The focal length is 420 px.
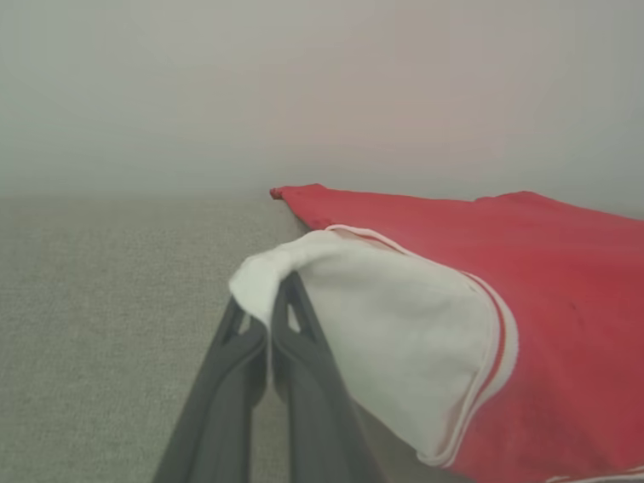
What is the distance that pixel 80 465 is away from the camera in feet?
0.596

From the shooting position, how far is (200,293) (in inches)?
11.00

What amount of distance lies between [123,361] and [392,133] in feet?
1.420

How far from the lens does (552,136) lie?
1.966 feet

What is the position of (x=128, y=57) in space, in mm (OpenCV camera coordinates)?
(-209, -200, 432)

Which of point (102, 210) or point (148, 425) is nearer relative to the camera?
point (148, 425)

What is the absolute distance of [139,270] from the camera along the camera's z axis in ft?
0.949

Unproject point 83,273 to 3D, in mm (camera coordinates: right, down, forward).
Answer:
(-169, 23, 278)

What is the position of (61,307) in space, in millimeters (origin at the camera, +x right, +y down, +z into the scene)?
(-167, 42, 251)

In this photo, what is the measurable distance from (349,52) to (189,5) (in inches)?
7.03

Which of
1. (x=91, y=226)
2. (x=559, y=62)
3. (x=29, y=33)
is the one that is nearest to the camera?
(x=91, y=226)

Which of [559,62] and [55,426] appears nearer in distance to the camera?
[55,426]

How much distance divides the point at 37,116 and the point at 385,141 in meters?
0.422

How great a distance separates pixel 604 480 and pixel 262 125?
17.69 inches

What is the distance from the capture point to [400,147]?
0.564m

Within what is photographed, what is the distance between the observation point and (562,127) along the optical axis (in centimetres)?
59.4

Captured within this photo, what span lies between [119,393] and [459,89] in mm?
500

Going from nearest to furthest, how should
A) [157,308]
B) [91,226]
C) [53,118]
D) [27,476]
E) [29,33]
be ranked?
[27,476] → [157,308] → [91,226] → [29,33] → [53,118]

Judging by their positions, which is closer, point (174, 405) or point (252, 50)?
point (174, 405)

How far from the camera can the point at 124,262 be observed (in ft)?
0.968

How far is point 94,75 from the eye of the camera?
43.5cm

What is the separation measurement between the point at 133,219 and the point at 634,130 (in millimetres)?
678

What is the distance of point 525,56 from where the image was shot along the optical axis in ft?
1.706
